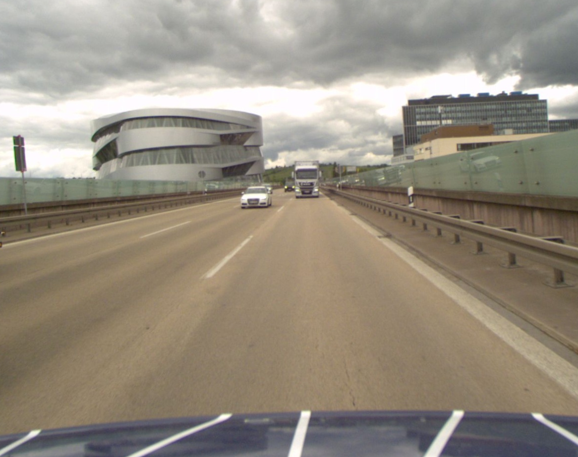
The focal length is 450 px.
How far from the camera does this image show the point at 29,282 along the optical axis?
8687mm

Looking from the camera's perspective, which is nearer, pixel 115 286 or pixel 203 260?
pixel 115 286

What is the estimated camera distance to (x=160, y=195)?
110 feet

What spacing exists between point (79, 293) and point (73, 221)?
612 inches

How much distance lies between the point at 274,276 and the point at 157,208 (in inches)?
1005

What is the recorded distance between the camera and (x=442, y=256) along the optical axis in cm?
908

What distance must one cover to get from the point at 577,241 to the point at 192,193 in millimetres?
38426

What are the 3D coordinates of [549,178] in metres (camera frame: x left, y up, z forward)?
(-4.30, 0.83, 7.19)

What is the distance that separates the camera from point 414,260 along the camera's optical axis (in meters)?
9.30

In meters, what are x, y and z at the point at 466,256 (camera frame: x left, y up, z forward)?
(-3.54, -0.53, 8.93)

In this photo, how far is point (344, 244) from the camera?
12030 millimetres

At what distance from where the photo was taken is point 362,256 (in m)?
10.1

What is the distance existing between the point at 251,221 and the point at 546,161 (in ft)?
45.1

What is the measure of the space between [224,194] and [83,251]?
3941 cm

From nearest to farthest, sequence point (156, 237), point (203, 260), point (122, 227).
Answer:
point (203, 260), point (156, 237), point (122, 227)

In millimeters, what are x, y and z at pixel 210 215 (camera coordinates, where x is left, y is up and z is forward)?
(4215, 766, 24726)

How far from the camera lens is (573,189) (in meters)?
6.80

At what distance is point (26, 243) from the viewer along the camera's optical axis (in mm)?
14956

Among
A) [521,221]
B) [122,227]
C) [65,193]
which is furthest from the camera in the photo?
[65,193]

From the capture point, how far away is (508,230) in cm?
920

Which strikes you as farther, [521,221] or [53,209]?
[53,209]

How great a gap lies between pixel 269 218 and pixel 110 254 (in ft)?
33.7
